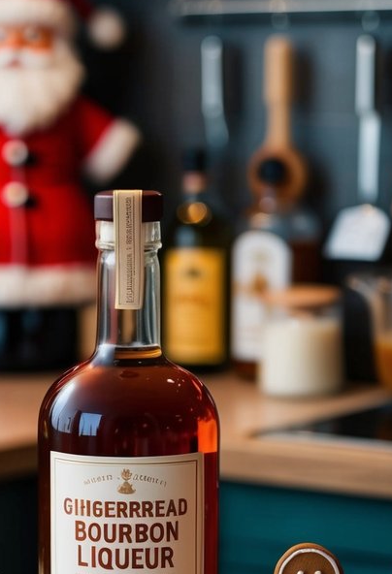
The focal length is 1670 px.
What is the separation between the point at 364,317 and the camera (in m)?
2.48

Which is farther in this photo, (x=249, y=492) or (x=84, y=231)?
(x=84, y=231)

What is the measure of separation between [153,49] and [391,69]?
1.35ft

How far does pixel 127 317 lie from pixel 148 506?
0.37ft

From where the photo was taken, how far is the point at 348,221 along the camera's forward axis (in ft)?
8.02

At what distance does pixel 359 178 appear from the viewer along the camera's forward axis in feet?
8.04

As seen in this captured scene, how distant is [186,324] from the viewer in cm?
245

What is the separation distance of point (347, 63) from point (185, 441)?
154 centimetres

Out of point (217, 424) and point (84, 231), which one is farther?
point (84, 231)

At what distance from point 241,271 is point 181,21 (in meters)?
0.44

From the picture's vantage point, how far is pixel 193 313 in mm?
2441

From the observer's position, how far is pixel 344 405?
2268 millimetres

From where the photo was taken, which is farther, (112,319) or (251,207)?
(251,207)

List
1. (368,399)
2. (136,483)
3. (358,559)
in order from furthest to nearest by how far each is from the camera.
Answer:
(368,399) > (358,559) > (136,483)

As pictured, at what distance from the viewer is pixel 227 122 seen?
2.56 m

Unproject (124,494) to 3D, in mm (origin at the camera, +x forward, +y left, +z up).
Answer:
(987, 42, -123)

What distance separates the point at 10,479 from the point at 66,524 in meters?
1.04

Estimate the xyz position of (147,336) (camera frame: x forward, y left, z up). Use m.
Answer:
(1.01, 0.03, -0.03)

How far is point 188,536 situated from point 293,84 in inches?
61.8

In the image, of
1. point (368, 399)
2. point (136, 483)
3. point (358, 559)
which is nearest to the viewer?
point (136, 483)

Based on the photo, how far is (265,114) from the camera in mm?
2538

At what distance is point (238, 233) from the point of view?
253 centimetres

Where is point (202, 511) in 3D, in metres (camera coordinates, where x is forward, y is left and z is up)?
(1.01, 0.00, -0.14)
